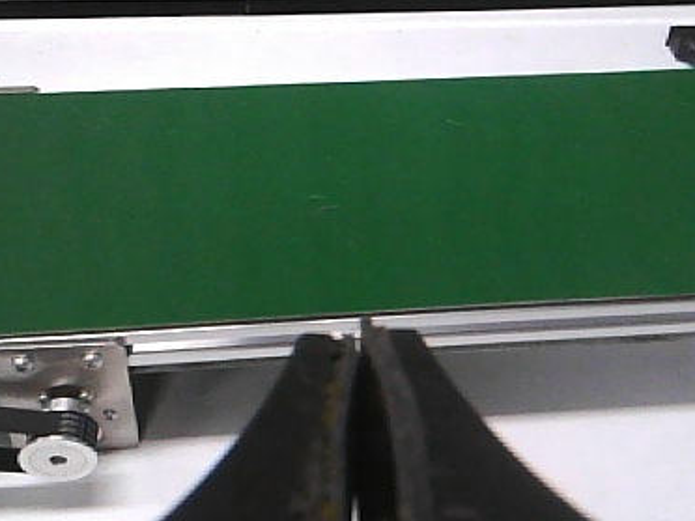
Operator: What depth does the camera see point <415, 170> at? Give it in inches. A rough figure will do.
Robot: Approximately 16 inches.
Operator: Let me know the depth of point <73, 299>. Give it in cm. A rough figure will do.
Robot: Approximately 35 centimeters.
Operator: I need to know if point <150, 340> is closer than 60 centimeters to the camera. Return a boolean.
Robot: True
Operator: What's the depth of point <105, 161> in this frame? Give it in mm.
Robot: Approximately 406 millimeters.
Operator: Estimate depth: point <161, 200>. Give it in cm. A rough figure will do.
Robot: Approximately 39 centimeters.
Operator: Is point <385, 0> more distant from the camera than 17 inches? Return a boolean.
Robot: True
